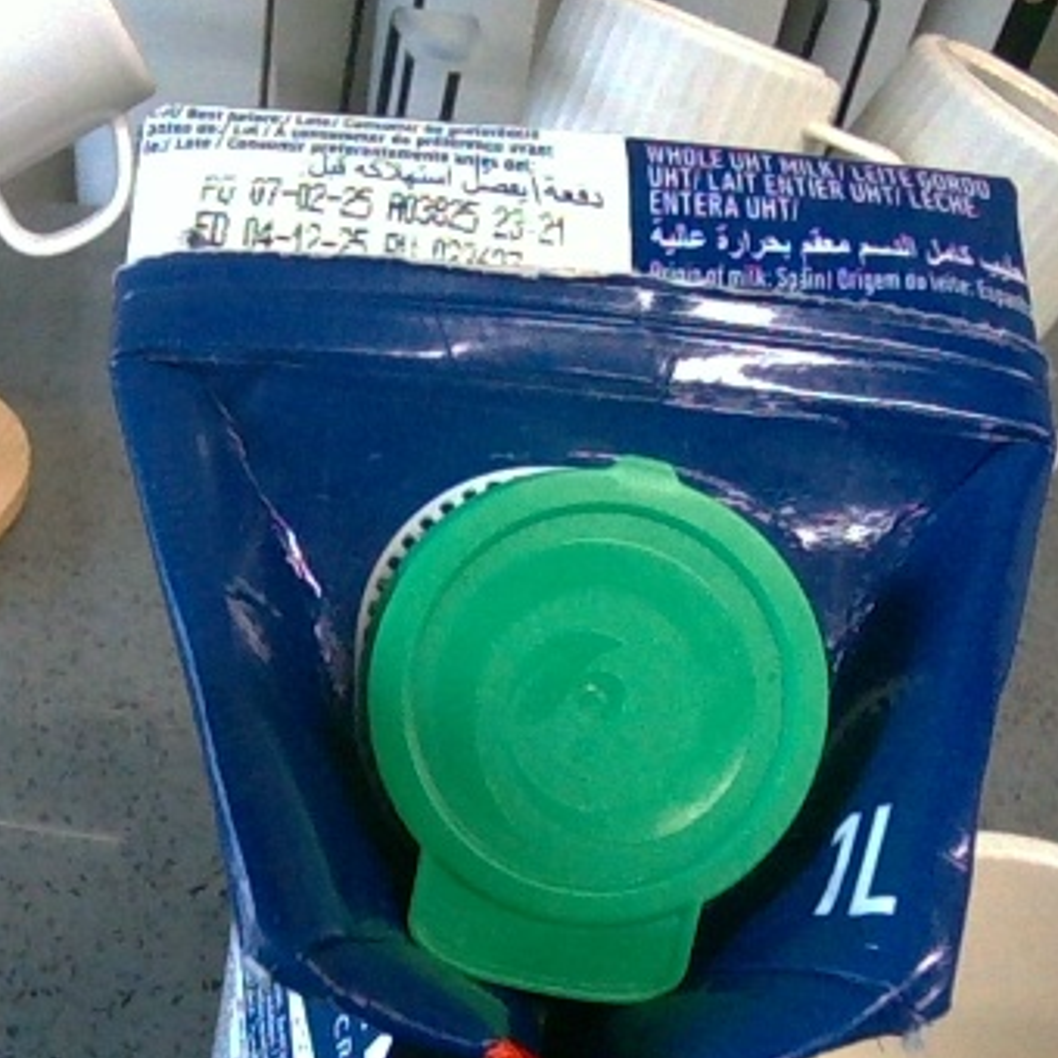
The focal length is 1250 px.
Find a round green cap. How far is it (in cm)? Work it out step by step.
Position in the image: (595, 714)
Edges: (545, 471), (662, 993)
Size in pixels = sqrt((662 - 545)^2 + (993 - 471)^2) = 535 px
Physical size ≈ 3.4 cm
Distance = focal length * physical size / size in pixels = 1250 * 3.4 / 535 = 7.9 cm
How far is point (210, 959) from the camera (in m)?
0.27
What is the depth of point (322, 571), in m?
0.09
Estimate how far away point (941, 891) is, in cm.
7.6
